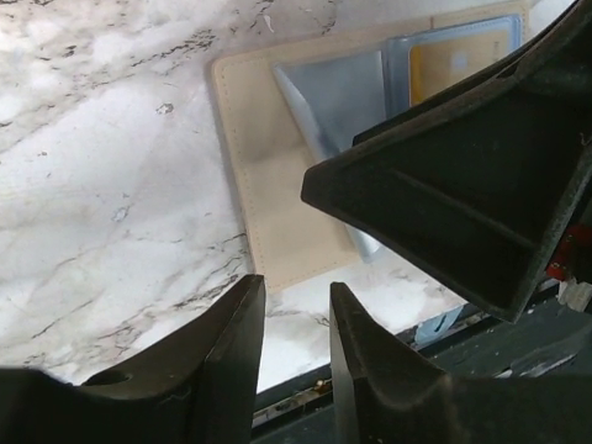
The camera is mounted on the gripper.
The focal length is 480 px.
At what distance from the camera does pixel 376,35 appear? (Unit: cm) 20.5 cm from the camera.
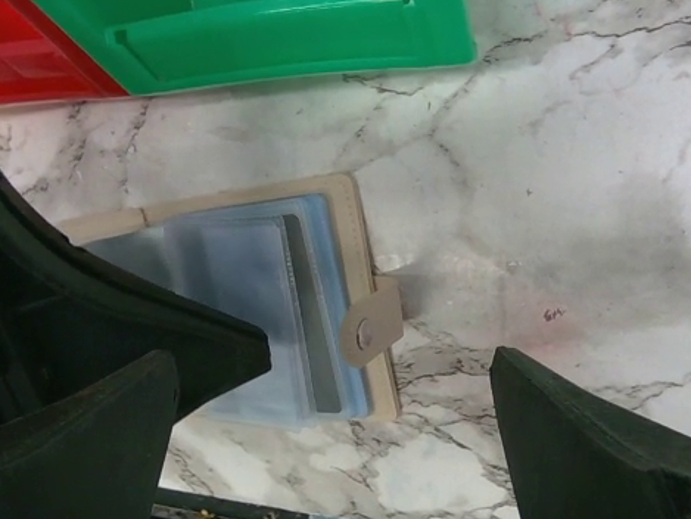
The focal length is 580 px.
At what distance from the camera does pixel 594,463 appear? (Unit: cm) 8.5 cm from the camera.
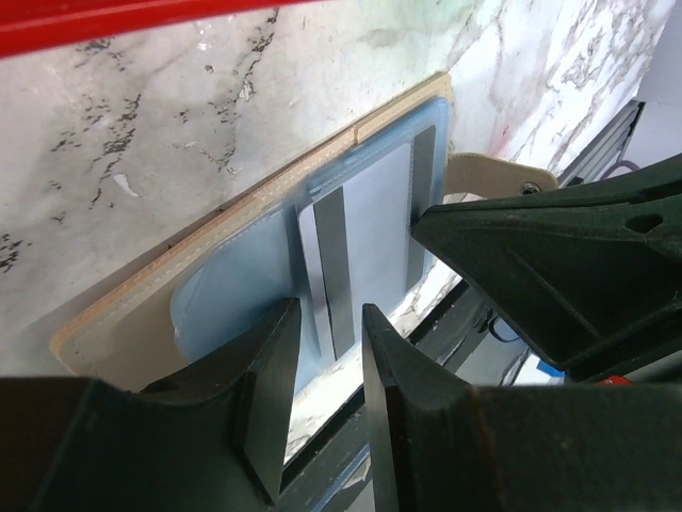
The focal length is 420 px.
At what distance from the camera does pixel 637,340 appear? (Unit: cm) 13.9 cm from the camera.
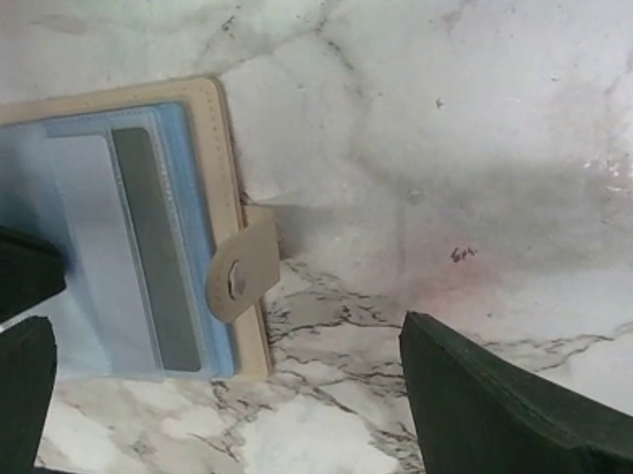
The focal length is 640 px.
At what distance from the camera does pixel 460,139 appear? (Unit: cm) 17.9 cm from the camera.
